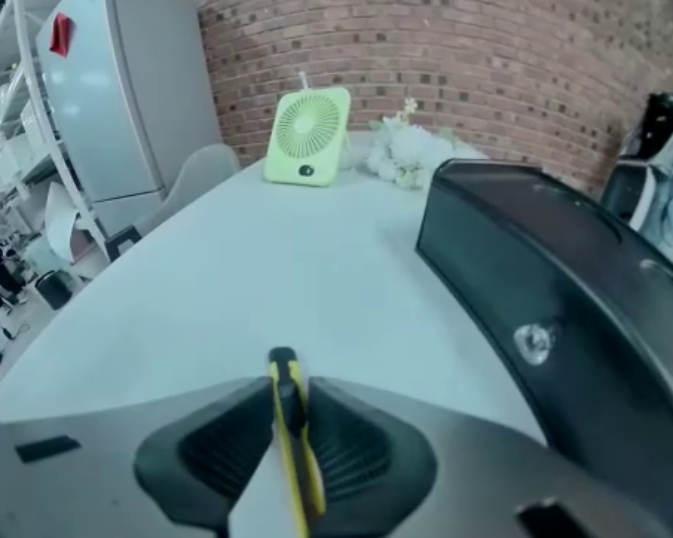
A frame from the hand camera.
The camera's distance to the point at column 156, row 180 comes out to 60 centimetres.
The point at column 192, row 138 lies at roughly 75 centimetres from the camera.
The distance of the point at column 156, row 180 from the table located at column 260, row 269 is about 76 centimetres.
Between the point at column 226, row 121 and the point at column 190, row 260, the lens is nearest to the point at column 190, row 260.
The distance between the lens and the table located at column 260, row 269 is 19 centimetres.
